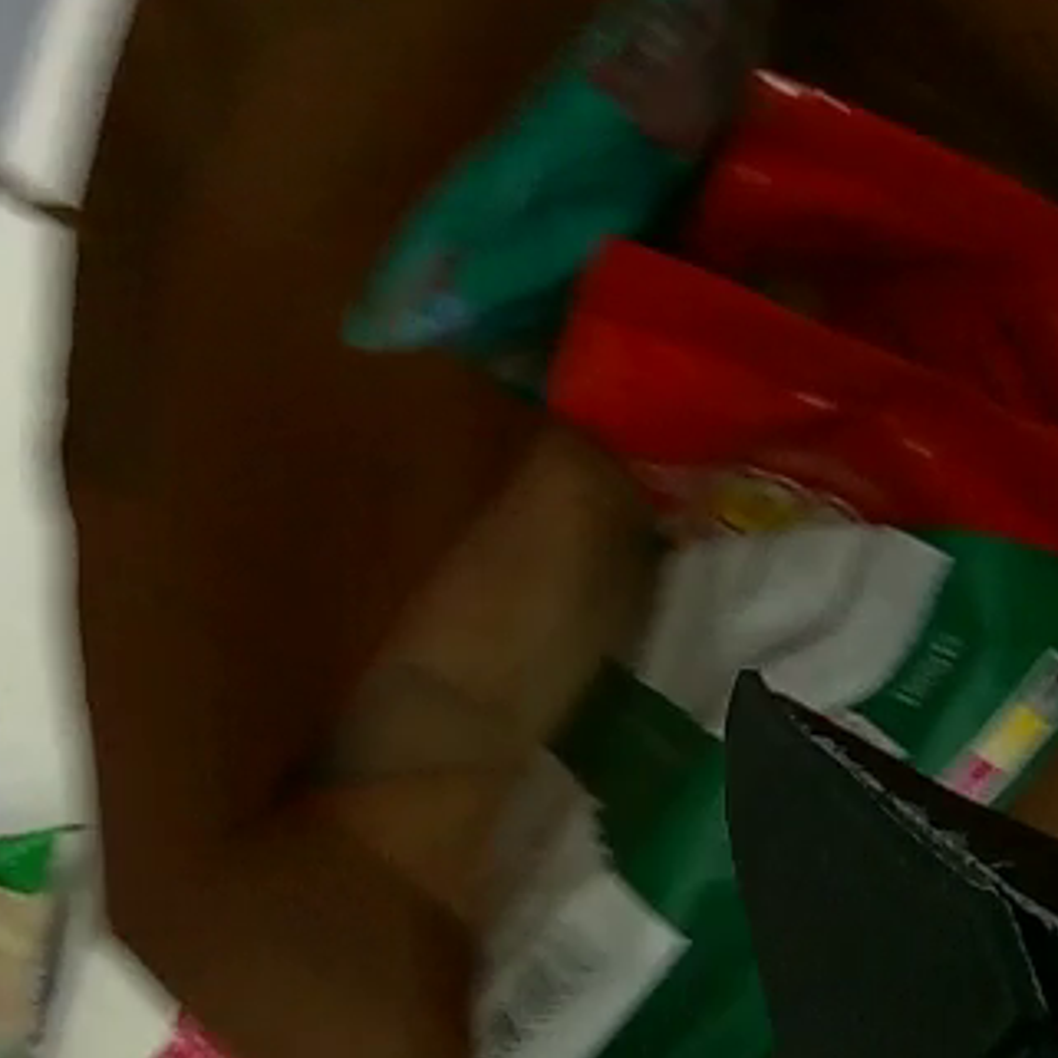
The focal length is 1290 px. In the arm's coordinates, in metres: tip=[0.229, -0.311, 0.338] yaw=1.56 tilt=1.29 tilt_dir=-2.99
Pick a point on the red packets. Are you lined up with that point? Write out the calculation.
Red packets: at (884, 360)
Where the gripper would land if it went straight down: (675, 916)
Gap right in the image ~ 0.054 m
Gap up in the image ~ 0.114 m
Image right, in the arm's axes = (cos(yaw), sin(yaw)) = (cos(1.56), sin(1.56)) = (0.011, 1.000)
Image up, in the arm's axes = (-sin(yaw), cos(yaw)) = (-1.000, 0.011)
Move = gap right * image right + gap up * image up = 0.054 * (0.011, 1.000) + 0.114 * (-1.000, 0.011) = (-0.113, 0.055) m
Target = tip + move = (0.229, -0.311) + (-0.113, 0.055) = (0.116, -0.256) m
Length of the move = sqrt((-0.113)**2 + 0.055**2) = 0.126 m
Lined up (within 0.02 m)? 0.126 >= 0.02, so no
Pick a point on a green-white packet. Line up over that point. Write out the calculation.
Green-white packet: at (654, 1020)
Where the gripper would land if it went straight down: (675, 916)
Gap right in the image ~ -0.005 m
Gap up in the image ~ -0.019 m
Image right, in the arm's axes = (cos(yaw), sin(yaw)) = (cos(1.56), sin(1.56)) = (0.011, 1.000)
Image up, in the arm's axes = (-sin(yaw), cos(yaw)) = (-1.000, 0.011)
Move = gap right * image right + gap up * image up = -0.005 * (0.011, 1.000) + (-0.019) * (-1.000, 0.011) = (0.019, -0.005) m
Target = tip + move = (0.229, -0.311) + (0.019, -0.005) = (0.248, -0.316) m
Length of the move = sqrt(0.019**2 + (-0.005)**2) = 0.01965 m
Already lined up (within 0.02 m)? 0.01965 < 0.02, so yes
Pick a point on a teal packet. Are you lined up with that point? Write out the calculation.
Teal packet: at (571, 163)
Where the gripper would land if it went straight down: (675, 916)
Gap right in the image ~ -0.002 m
Gap up in the image ~ 0.163 m
Image right, in the arm's axes = (cos(yaw), sin(yaw)) = (cos(1.56), sin(1.56)) = (0.011, 1.000)
Image up, in the arm's axes = (-sin(yaw), cos(yaw)) = (-1.000, 0.011)
Move = gap right * image right + gap up * image up = -0.002 * (0.011, 1.000) + 0.163 * (-1.000, 0.011) = (-0.163, 0.000) m
Target = tip + move = (0.229, -0.311) + (-0.163, 0.000) = (0.066, -0.311) m
Length of the move = sqrt((-0.163)**2 + 0.000**2) = 0.163 m
Lined up (within 0.02 m)? 0.163 >= 0.02, so no
